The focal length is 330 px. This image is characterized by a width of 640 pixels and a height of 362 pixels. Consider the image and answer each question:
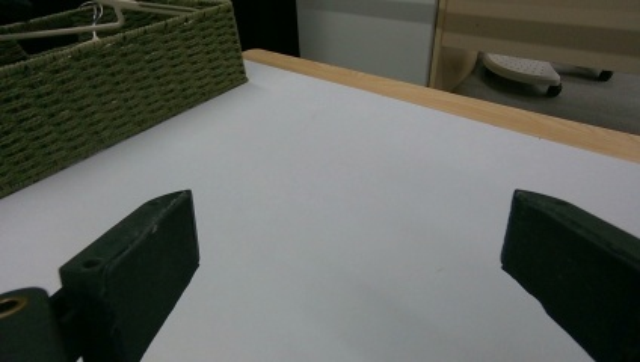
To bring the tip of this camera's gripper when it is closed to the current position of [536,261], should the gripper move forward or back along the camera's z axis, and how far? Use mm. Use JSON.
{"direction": "back", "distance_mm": 32}

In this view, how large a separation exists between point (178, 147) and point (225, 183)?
10.9 cm

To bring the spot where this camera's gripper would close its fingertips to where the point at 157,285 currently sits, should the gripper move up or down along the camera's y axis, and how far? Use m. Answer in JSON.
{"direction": "down", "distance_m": 0.017}

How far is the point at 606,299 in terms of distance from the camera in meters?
0.065

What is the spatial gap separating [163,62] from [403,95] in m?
0.340

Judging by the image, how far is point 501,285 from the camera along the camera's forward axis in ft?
0.751

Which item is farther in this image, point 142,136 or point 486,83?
point 486,83

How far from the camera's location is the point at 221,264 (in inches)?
10.41

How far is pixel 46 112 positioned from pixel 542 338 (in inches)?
19.45

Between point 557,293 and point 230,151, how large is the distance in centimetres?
35.8

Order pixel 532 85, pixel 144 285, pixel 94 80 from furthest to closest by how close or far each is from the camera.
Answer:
1. pixel 532 85
2. pixel 94 80
3. pixel 144 285

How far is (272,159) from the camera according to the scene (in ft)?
1.210

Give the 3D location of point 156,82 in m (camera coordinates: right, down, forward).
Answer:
(-0.217, -0.131, 0.434)

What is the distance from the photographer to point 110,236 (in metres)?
0.068

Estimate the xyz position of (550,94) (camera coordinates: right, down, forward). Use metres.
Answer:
(1.131, -0.424, 1.596)

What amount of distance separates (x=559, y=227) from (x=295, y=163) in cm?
29.8

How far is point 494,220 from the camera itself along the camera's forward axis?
0.274 metres

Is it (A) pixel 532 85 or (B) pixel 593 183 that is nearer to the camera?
(B) pixel 593 183

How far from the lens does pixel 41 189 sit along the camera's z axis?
1.194 feet

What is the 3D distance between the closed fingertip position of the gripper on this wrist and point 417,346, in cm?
14.3

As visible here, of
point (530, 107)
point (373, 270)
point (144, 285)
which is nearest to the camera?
point (144, 285)

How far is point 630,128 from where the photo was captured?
1.338 meters

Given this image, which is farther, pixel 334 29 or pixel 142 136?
pixel 334 29

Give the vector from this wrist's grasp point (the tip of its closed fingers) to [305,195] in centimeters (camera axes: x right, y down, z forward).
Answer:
(-2.2, 0.8, 20.7)

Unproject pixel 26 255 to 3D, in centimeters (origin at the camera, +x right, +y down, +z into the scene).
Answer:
(-26.1, 6.7, 29.0)

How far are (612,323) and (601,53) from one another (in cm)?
141.5

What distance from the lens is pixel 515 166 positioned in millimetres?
324
